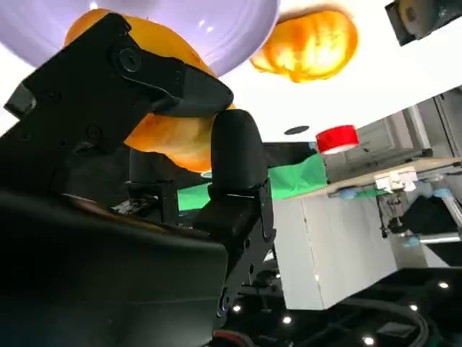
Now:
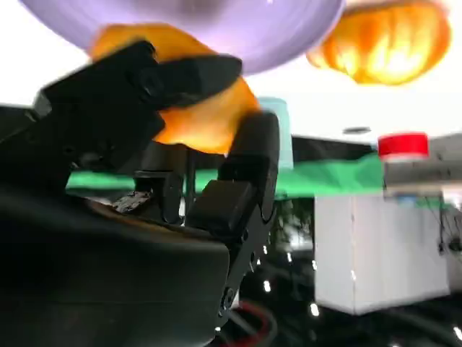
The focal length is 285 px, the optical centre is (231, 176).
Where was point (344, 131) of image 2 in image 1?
[287, 132]
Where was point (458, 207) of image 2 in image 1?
[390, 191]
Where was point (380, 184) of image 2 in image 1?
[323, 181]
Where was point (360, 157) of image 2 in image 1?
[304, 158]
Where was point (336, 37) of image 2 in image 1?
[274, 40]
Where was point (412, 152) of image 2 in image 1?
[346, 144]
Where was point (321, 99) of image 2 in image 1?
[264, 102]
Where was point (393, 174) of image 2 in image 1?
[332, 169]
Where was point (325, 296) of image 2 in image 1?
[294, 301]
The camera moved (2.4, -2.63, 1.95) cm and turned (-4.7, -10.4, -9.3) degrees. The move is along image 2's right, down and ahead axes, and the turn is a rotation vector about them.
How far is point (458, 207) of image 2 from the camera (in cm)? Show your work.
Same point in image 1: (390, 191)
Lens distortion: small
Corrected for the turn = (390, 191) rotated by (4.7, 10.4, 9.3) degrees = (462, 201)
Parallax in y = 201 − 207 = -6 px, too small to triangulate
Estimated depth ≈ 152.6 cm
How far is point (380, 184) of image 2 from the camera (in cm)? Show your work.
Same point in image 1: (323, 181)
Lens distortion: small
Corrected for the turn = (323, 181) rotated by (4.7, 10.4, 9.3) degrees = (384, 178)
Parallax in y = 178 − 184 = -6 px, too small to triangulate
Estimated depth ≈ 96.2 cm
